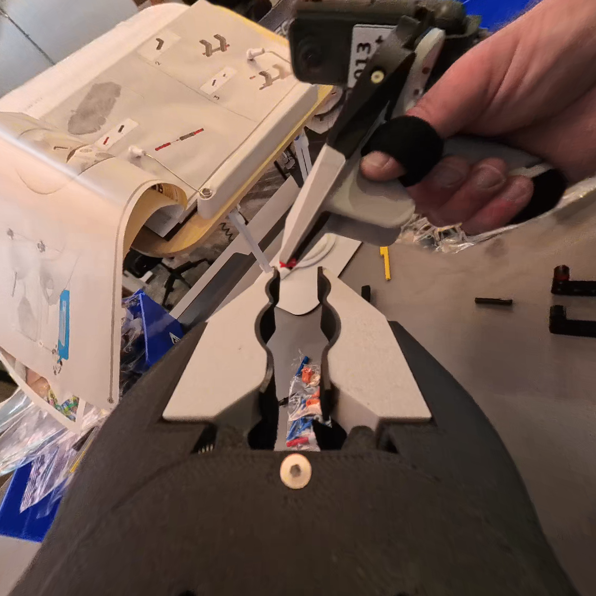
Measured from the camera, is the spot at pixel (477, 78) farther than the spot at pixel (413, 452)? yes
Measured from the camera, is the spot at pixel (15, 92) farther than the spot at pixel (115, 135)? yes
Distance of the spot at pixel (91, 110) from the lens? Approximately 26.6 cm.
